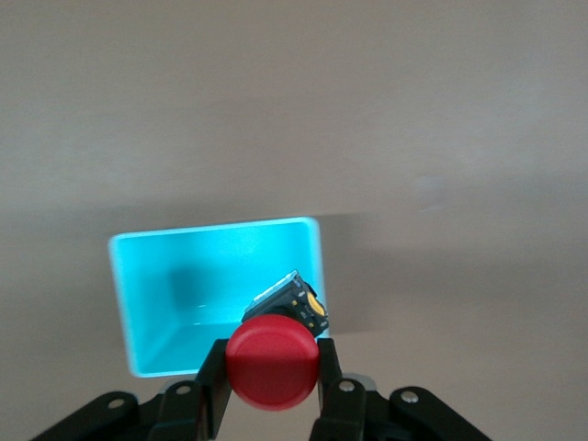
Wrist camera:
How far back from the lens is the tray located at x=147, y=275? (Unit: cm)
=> 29 cm
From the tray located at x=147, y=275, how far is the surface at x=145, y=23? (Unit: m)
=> 0.21 m
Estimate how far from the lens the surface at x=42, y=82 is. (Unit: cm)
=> 30 cm
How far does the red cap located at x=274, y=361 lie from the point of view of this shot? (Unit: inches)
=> 5 in
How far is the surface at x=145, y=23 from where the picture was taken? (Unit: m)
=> 0.29 m
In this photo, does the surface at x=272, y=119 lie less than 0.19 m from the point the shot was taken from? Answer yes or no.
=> no
